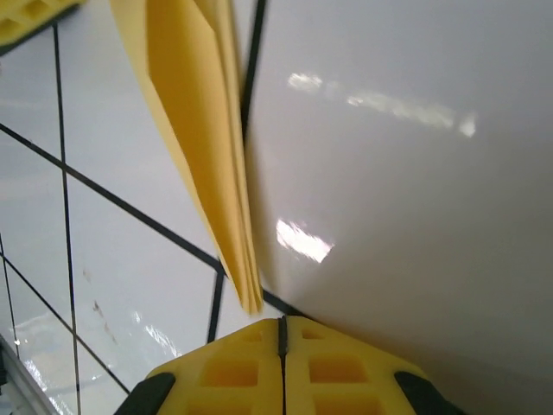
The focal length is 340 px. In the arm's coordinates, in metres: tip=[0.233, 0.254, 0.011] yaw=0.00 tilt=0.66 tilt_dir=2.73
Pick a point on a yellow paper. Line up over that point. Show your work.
Yellow paper: pixel (179, 43)
Going straight down, the gripper lands at: (289, 332)
Error right in the picture ≈ -0.022 m
Error up in the picture ≈ 0.076 m
Picture right, in the arm's axes = (cos(yaw), sin(yaw)) = (cos(0.00), sin(0.00)) = (1.000, 0.000)
Picture up, in the arm's axes = (-sin(yaw), cos(yaw)) = (0.000, 1.000)
Move = error right × picture right + error up × picture up = -0.022 × (1.000, 0.000) + 0.076 × (0.000, 1.000) = (-0.022, 0.076) m
Target = tip + move = (0.233, 0.254) + (-0.022, 0.076) = (0.211, 0.330) m
Length of the move = √((-0.022)² + 0.076²) = 0.079 m
Lined up already (within 0.02 m)? 0.079 ≥ 0.02, so no
